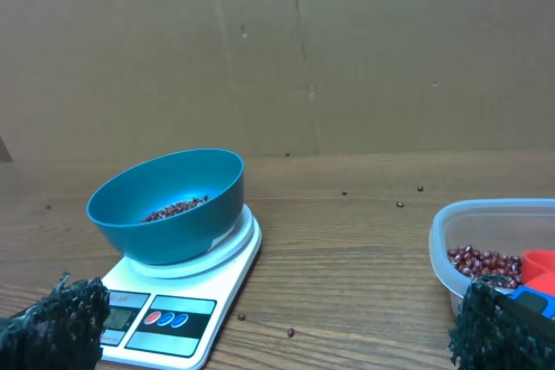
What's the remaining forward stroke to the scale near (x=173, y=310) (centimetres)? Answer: 17.6 centimetres
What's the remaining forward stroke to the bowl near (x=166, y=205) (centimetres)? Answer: 32.9 centimetres
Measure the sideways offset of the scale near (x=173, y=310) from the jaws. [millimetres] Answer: left by 105 millimetres
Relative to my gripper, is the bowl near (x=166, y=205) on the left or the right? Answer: left
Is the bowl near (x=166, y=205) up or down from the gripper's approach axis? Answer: down
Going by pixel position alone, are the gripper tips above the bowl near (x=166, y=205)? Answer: no
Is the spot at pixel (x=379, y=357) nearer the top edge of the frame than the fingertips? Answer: no
